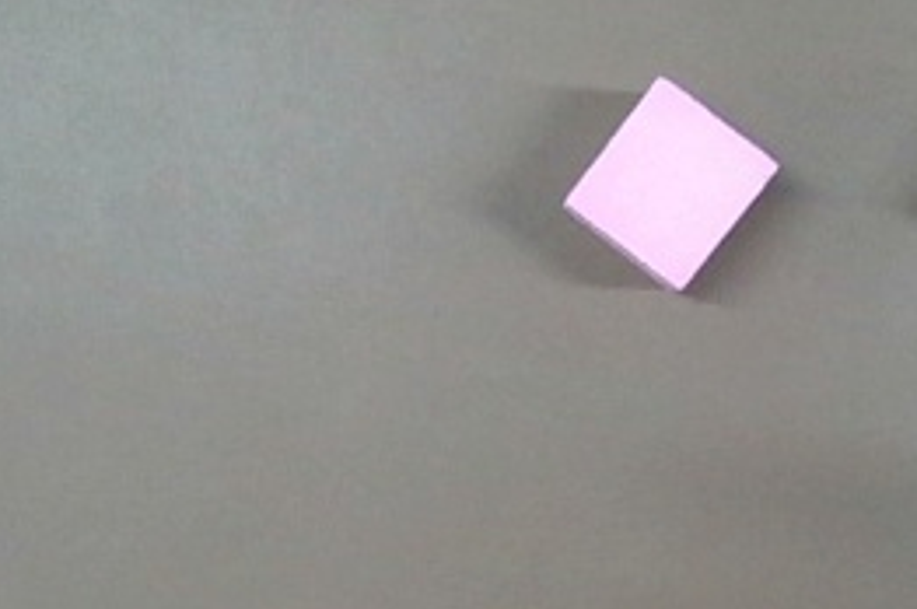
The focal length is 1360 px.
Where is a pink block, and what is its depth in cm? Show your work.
Pixel: (673, 176)
Opposite edges: (621, 248), (720, 121)
Size in the image = sqrt((720 - 621)**2 + (248 - 121)**2) = 161 px
Actual size ~ 6.3 cm
Depth = focal length * actual size / size in the image = 1360 * 6.3 / 161 = 53.2 cm
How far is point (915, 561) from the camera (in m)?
0.630
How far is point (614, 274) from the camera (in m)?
0.606
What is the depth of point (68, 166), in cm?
59.3
